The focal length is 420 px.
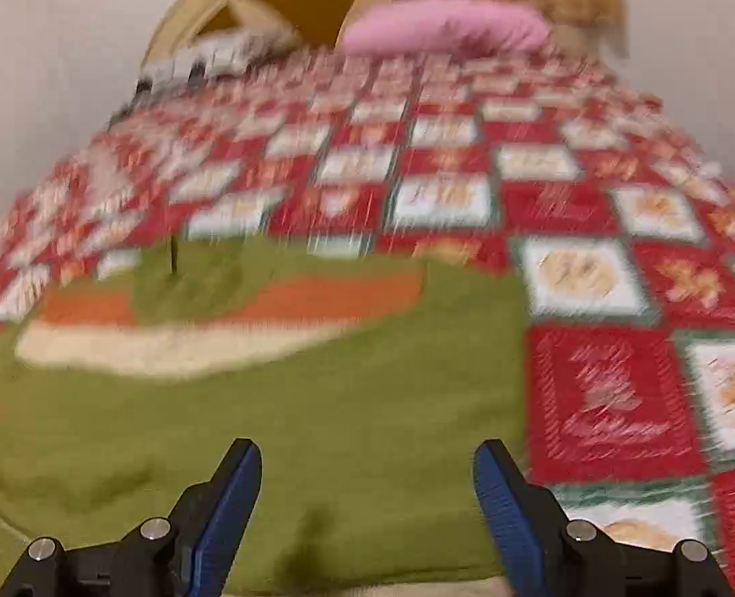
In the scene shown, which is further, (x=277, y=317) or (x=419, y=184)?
(x=419, y=184)

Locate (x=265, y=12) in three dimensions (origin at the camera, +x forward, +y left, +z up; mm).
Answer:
(1296, 383, 1116)

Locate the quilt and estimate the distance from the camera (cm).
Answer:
(698,346), 18.8 cm

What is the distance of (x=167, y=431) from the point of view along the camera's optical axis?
18.8cm

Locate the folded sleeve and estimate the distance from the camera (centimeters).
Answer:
(292, 414), 18.9 centimeters

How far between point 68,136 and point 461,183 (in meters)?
2.278

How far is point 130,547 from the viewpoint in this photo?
0.060 m

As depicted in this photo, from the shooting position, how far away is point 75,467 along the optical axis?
165mm

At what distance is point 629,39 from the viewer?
1.115 meters

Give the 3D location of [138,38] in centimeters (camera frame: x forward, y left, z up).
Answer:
(140.1, 101.1, 120.6)

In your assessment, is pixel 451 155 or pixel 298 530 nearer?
pixel 298 530

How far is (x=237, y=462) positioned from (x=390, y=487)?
0.244 ft

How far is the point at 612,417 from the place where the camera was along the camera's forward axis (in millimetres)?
169

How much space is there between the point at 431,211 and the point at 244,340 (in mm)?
172

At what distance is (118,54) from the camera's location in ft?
4.777

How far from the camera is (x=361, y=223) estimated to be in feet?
1.046

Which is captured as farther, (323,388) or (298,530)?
(323,388)

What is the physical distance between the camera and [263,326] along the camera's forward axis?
0.246 meters

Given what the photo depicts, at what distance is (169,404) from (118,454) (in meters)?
0.041
